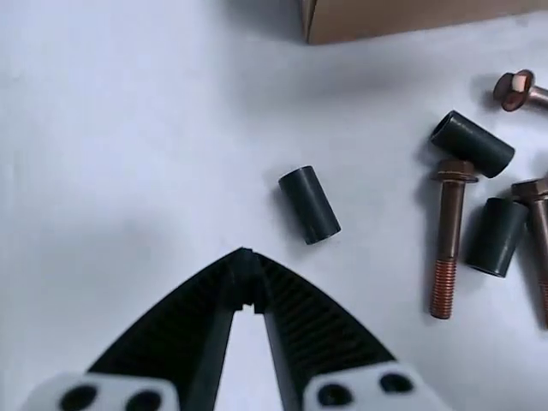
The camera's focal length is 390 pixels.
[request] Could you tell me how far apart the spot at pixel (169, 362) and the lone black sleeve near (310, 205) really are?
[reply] 10.7 centimetres
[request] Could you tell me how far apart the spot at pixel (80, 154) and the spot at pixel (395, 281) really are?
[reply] 17.1 centimetres
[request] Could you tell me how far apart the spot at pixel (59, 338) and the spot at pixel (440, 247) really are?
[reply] 18.9 centimetres
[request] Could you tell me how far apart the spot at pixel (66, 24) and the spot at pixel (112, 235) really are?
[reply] 11.5 centimetres
